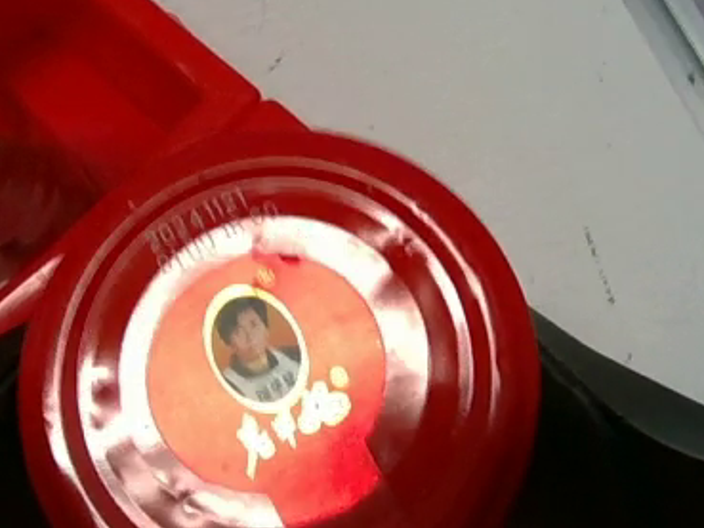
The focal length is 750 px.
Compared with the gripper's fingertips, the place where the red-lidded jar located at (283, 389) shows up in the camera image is lower.
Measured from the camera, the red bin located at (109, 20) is 17.9 centimeters away.
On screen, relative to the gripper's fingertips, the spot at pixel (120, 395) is lower.
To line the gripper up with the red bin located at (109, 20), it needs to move 4.7 centimeters to the left.
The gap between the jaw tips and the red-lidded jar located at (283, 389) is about 6.4 centimeters.
